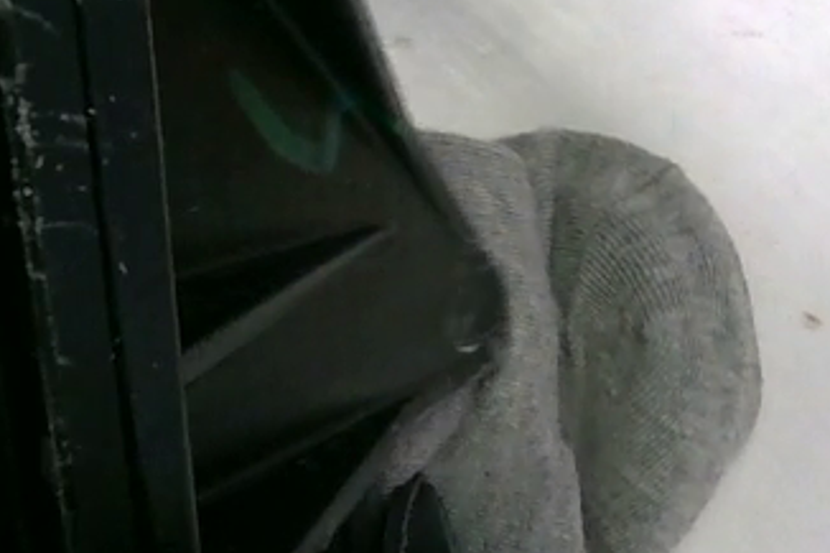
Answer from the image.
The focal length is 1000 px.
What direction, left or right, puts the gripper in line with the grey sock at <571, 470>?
right

